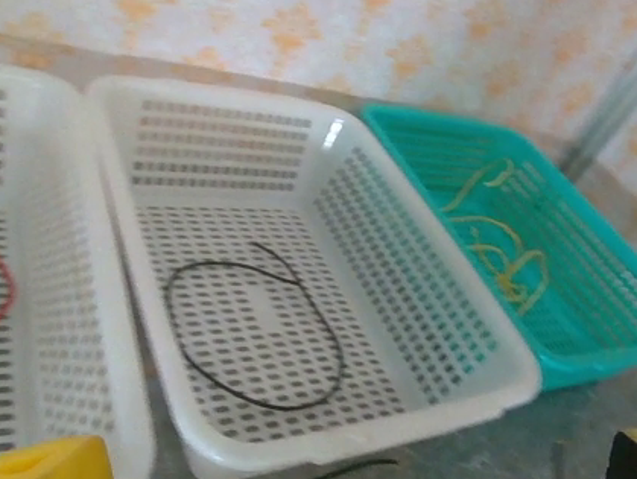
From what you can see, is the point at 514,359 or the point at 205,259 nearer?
the point at 514,359

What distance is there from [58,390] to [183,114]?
0.875 ft

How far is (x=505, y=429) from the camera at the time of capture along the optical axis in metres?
0.512

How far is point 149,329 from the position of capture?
320 millimetres

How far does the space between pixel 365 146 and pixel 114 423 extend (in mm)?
372

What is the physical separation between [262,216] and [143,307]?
0.898ft

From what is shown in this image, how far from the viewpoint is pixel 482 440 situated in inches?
19.41

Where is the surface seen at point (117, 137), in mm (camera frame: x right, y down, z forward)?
(-166, -85, 506)

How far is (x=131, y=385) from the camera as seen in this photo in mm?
294

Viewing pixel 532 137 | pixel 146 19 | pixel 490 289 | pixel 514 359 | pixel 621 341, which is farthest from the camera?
pixel 532 137

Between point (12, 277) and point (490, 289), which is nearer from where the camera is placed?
point (12, 277)

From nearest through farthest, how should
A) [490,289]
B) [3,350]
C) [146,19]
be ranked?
[3,350], [490,289], [146,19]

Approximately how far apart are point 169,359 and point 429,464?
0.243 metres

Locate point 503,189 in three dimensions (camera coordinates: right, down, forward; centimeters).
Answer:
(23.9, -6.5, 75.9)

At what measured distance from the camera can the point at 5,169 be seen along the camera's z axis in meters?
0.472

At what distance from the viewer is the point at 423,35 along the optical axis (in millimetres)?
630

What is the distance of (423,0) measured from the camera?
0.599 m

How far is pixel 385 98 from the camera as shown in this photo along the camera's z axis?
671mm

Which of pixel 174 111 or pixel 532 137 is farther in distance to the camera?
pixel 532 137

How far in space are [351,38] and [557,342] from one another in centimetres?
38.5

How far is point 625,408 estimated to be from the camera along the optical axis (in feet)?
1.953

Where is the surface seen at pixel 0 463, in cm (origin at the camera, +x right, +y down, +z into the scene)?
(-4.3, 3.1, 8.4)

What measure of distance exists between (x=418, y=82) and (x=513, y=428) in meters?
0.381
